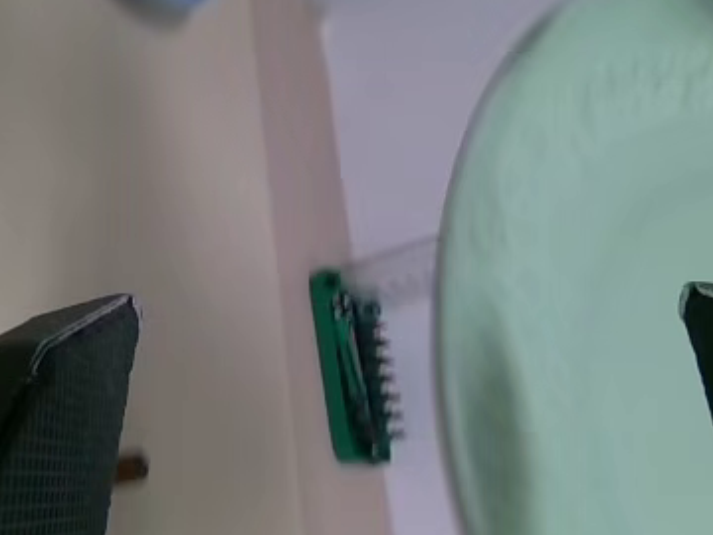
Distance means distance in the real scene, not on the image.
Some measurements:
distance between the point at (587,294) and the point at (672,90):
2.4 in.
distance between the point at (355,484) and the point at (272,409):
5.5 in.
distance between the point at (300,306) and the point at (319,438):
3.8 in.
closest to lens, the point at (355,484) or the point at (672,90):
The point at (672,90).
estimated depth of the point at (272,409):
18.8 in.
sensor-to-point at (319,438) distance:
21.4 in.
distance from camera to the point at (300,306):
22.6 in.
